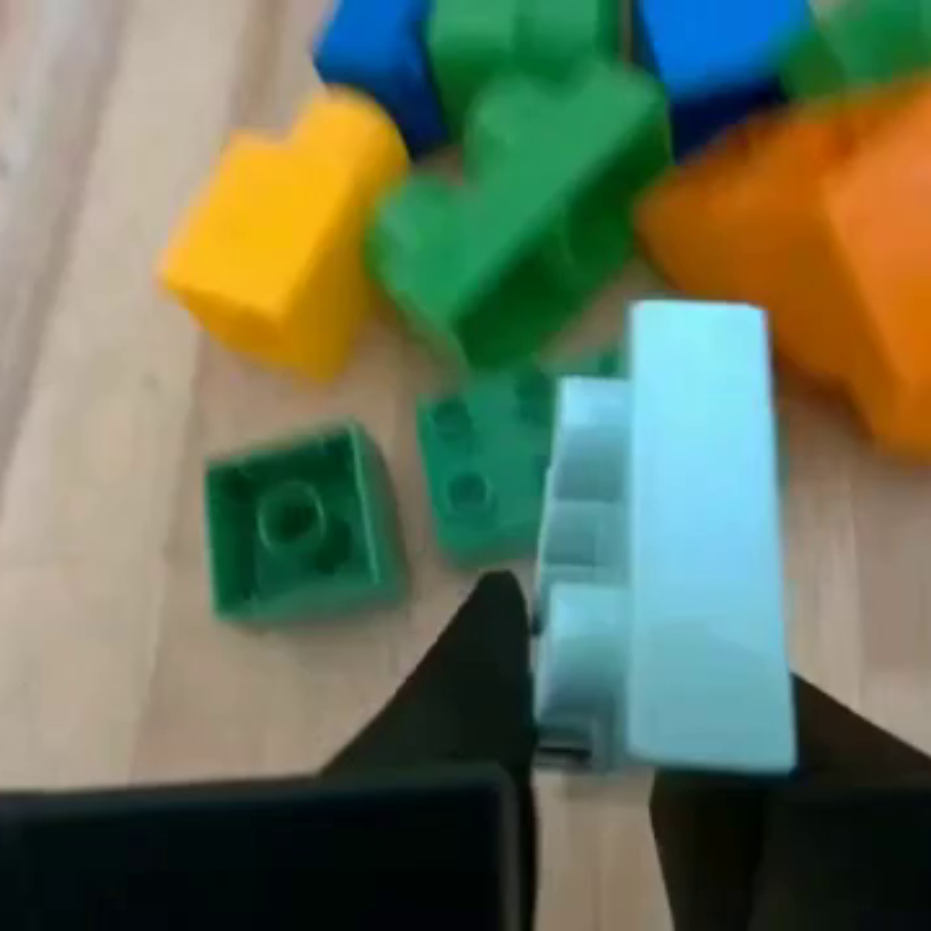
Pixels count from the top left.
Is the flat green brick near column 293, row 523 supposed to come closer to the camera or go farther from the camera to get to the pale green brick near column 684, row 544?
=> Closer
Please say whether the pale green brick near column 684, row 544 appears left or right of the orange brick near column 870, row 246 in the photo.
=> Left
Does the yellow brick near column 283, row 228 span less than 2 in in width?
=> Yes
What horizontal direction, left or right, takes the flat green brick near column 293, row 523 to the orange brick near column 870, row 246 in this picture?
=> Right
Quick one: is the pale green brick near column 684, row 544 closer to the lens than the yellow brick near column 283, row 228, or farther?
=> Closer
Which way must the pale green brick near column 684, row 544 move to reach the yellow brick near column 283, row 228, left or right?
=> Left
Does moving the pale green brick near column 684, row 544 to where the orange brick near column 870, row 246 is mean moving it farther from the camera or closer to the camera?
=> Farther
